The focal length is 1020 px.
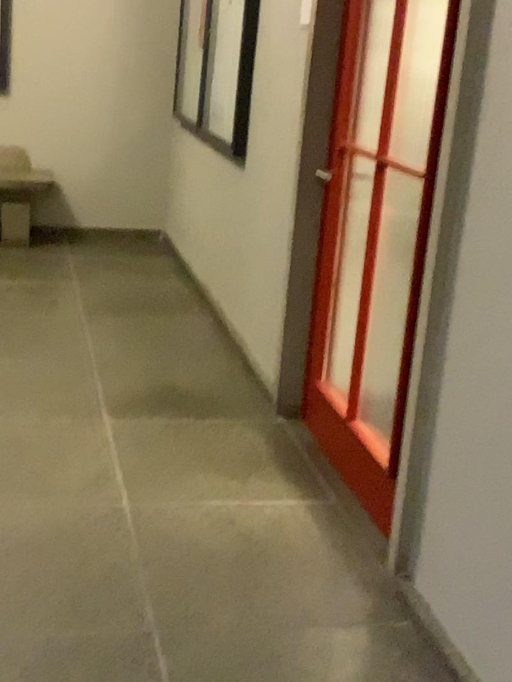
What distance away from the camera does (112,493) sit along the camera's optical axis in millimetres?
3318

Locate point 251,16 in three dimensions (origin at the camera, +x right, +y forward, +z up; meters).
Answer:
(-0.02, 4.68, 1.51)

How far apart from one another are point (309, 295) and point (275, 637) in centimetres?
162

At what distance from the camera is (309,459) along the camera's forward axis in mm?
3731

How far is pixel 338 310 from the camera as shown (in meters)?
3.71

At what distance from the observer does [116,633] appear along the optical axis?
8.45 ft

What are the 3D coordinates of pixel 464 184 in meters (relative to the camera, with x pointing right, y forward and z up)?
(0.51, 2.52, 0.38)

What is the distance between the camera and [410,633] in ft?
8.86

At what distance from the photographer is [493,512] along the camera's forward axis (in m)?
2.40

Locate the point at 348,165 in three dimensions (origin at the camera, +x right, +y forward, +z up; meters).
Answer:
(0.32, 3.60, 0.62)

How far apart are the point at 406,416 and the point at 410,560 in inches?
15.7

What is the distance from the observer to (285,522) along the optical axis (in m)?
3.23

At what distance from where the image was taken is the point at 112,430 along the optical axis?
3.81 metres

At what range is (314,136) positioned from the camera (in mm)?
3788
